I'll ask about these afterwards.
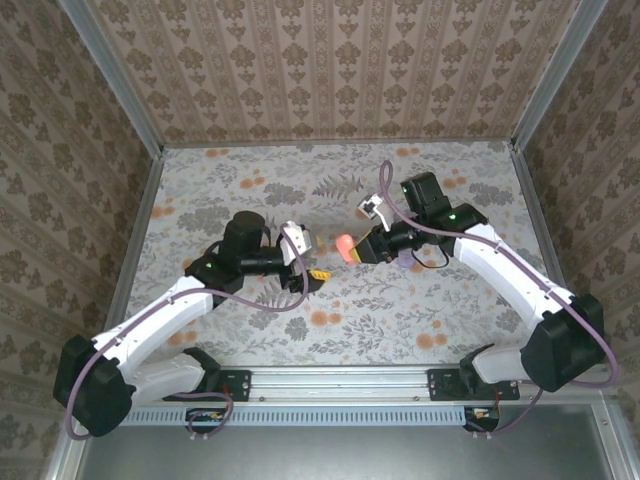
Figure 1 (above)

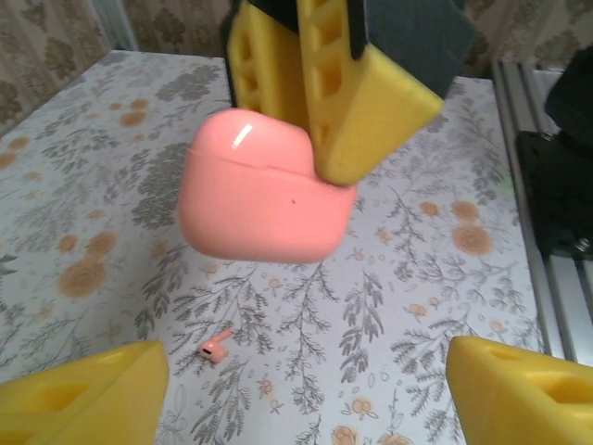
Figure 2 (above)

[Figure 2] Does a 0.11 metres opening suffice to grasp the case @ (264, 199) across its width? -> yes
